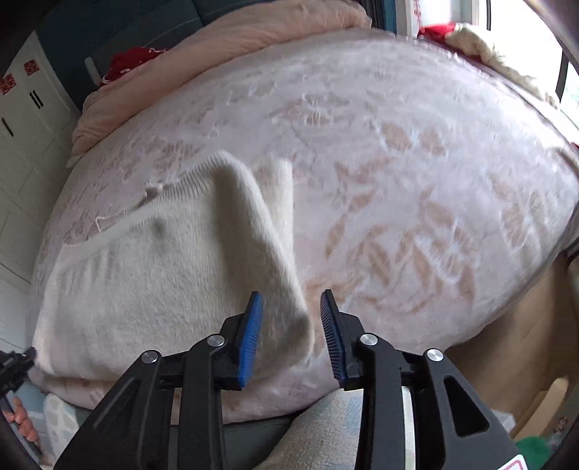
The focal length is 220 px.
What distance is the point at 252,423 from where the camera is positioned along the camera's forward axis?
169 mm

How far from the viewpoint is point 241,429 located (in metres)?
0.166

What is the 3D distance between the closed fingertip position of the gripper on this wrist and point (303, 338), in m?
0.031

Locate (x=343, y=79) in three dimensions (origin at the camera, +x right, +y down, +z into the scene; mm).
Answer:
(118, -364, 391)

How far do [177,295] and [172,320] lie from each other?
0.92 inches

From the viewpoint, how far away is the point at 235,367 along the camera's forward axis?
67mm

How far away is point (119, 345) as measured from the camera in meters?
0.161

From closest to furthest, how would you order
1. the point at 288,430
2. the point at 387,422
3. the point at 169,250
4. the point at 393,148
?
the point at 387,422
the point at 288,430
the point at 169,250
the point at 393,148

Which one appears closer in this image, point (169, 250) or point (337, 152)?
point (169, 250)

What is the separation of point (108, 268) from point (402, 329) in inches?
13.41

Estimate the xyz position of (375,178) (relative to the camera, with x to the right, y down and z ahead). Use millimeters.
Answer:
(95, -73, 231)

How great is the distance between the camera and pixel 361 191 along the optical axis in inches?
8.87

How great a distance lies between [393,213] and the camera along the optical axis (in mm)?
203

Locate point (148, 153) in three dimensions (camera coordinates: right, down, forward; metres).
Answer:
(-0.324, -0.205, 0.407)

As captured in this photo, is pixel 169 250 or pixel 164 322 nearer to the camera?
pixel 164 322

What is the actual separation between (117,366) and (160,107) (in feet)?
2.674

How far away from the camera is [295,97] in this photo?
37.4 cm

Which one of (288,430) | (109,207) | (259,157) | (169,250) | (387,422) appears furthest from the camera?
(109,207)

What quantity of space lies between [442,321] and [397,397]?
6.00 inches

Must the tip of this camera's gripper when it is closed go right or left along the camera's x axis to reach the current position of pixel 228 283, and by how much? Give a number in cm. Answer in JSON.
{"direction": "left", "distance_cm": 5.2}

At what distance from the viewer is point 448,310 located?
157 millimetres

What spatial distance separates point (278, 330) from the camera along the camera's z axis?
0.478 feet

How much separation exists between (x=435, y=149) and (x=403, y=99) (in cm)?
16.4

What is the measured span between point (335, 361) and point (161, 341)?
0.545ft

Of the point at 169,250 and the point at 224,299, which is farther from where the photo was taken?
the point at 169,250

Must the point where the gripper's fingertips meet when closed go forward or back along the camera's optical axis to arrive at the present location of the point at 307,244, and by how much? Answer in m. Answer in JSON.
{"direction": "forward", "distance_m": 0.079}

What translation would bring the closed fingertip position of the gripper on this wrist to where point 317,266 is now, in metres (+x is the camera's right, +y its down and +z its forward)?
(0.022, -0.016, 0.067)
